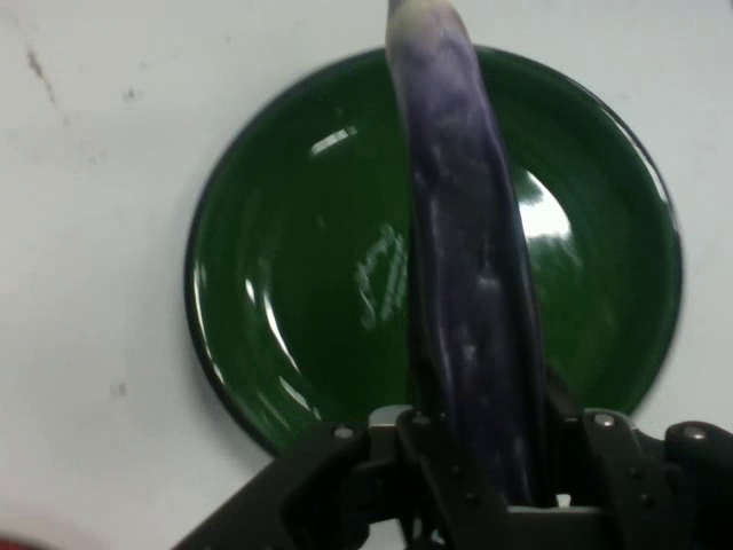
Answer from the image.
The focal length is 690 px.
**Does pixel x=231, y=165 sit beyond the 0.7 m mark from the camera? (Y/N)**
N

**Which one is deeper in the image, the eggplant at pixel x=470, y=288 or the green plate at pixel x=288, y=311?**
the green plate

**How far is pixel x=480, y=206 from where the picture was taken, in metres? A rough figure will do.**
roughly 0.16 m

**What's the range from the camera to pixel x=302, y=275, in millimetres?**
roughly 345 mm

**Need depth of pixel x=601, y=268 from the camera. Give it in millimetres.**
roughly 337 mm

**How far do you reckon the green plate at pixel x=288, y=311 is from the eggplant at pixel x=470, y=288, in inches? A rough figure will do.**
roughly 8 in

